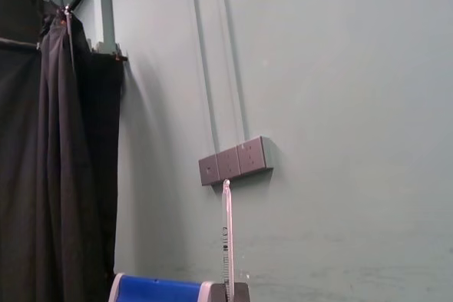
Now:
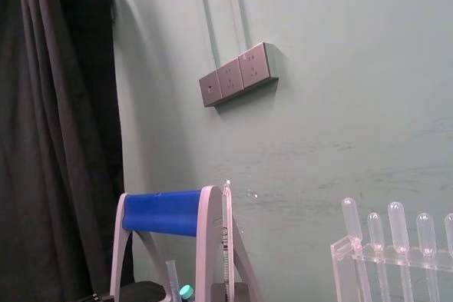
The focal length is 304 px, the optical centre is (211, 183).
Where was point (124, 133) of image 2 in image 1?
[120, 199]
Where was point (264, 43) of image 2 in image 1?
[261, 136]
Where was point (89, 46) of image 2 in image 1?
[96, 118]
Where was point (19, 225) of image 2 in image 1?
[0, 291]
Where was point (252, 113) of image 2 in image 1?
[247, 196]
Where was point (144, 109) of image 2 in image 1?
[142, 179]
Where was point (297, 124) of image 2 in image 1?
[290, 212]
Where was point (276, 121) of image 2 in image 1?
[269, 206]
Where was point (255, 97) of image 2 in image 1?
[250, 182]
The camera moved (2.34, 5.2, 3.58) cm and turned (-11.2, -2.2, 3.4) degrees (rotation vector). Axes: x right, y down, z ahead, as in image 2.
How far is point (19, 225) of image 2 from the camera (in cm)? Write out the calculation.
Same point in image 1: (0, 291)
Lens distortion: small
Corrected for the turn = (0, 291) rotated by (11.2, 2.2, -3.4) degrees = (31, 237)
Disparity in x = 31 - 19 = 12 px
Pixels from centre = 31 - 211 = -180 px
Depth = (focal length * move right - pixels from centre * move ahead) / disparity = (304 * 2.34 - (-180) * 3.58) / 12 = (711.36 - (-644.4)) / 12 = 1355.76 / 12 = 113.0 cm
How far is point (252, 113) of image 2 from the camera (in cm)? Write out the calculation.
Same point in image 1: (247, 196)
Lens distortion: small
Corrected for the turn = (247, 196) rotated by (11.2, 2.2, -3.4) degrees = (258, 134)
Disparity in y = 134 - 113 = 21 px
Pixels from centre = 134 - 183 = -49 px
Depth = (focal length * move down - pixels from centre * move ahead) / disparity = (304 * 5.2 - (-49) * 3.58) / 21 = (1580.8 - (-175.42)) / 21 = 1756.22 / 21 = 83.6 cm
